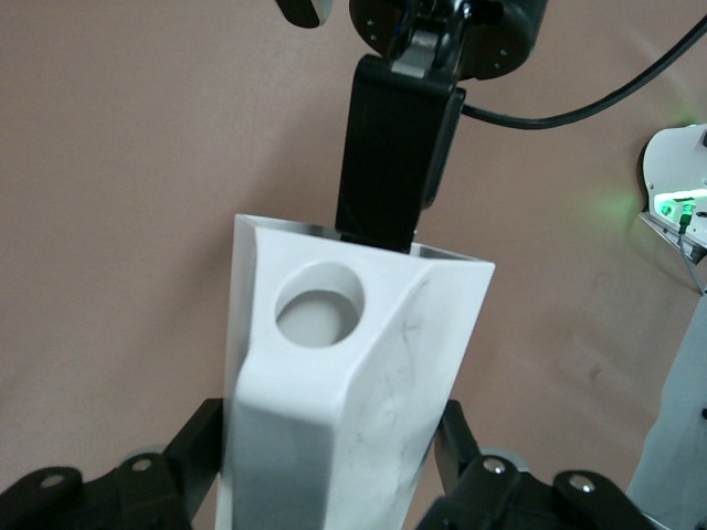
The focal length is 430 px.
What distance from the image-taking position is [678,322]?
740 millimetres

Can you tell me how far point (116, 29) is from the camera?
467mm

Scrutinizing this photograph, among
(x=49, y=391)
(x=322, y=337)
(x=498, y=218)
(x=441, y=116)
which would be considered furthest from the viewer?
(x=498, y=218)

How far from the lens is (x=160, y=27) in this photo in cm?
48.1

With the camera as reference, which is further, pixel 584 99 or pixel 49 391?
pixel 584 99

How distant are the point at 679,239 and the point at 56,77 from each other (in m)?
0.91

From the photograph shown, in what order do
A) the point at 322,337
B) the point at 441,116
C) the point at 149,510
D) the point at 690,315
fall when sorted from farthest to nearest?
the point at 690,315 > the point at 441,116 > the point at 322,337 > the point at 149,510

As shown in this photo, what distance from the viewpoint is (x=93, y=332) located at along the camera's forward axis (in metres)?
0.46

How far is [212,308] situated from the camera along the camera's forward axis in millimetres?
496

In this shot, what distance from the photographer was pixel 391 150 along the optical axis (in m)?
0.14

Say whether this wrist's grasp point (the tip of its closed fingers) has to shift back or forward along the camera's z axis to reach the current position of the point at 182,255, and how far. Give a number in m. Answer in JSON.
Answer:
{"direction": "forward", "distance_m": 0.322}

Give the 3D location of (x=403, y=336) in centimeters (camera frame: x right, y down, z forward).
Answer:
(1.2, 1.8, 11.4)

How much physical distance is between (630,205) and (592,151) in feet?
0.38

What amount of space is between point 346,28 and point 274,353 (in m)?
0.56

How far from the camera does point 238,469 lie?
0.11 m

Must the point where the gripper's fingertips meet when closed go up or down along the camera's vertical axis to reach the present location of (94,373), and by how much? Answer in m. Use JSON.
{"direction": "down", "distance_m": 0.050}

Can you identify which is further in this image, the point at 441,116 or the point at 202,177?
the point at 202,177

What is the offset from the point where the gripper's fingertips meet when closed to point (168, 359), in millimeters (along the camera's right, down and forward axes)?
(-202, 39, 316)

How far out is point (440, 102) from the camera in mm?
126

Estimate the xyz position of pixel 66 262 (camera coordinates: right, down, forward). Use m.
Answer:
(-0.307, -0.008, 0.450)

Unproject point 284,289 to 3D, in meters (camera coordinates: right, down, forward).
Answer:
(-0.018, 0.005, 0.109)

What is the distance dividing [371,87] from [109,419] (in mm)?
481

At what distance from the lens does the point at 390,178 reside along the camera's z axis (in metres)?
0.14

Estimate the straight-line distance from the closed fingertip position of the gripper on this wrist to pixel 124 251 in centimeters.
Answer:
39.9

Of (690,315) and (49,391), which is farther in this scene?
(690,315)

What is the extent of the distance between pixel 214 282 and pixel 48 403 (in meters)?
0.21
